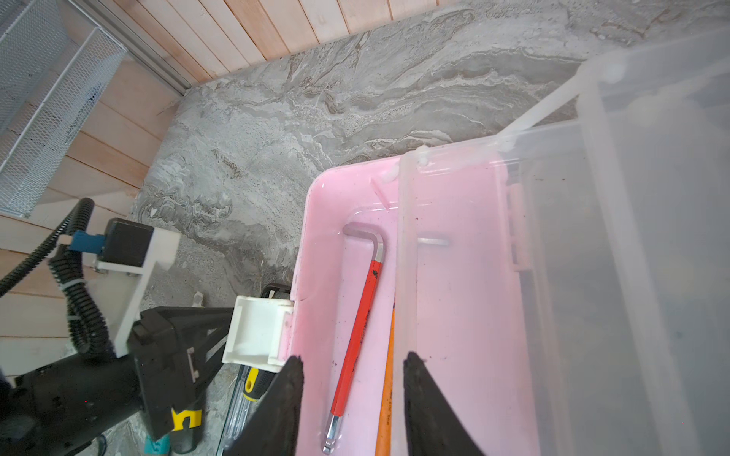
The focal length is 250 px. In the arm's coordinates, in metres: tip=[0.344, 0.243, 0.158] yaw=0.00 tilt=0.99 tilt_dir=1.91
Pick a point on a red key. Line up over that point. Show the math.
Red key: at (356, 331)
Where the gripper would land: (422, 359)
Error right in the image ≈ -0.055 m
Error up in the image ≈ 0.021 m
Image right, in the arm's axes = (cos(yaw), sin(yaw)) = (cos(0.00), sin(0.00)) = (1.000, 0.000)
Image up, in the arm's axes = (-sin(yaw), cos(yaw)) = (0.000, 1.000)
Move = error right × image right + error up × image up = -0.055 × (1.000, 0.000) + 0.021 × (0.000, 1.000) = (-0.055, 0.021) m
New position = tip + move = (0.344, 0.243) + (-0.055, 0.021) = (0.289, 0.264) m
Length of the move = √((-0.055)² + 0.021²) = 0.059 m
Lined up before the move (within 0.02 m)? 0.059 ≥ 0.02, so no
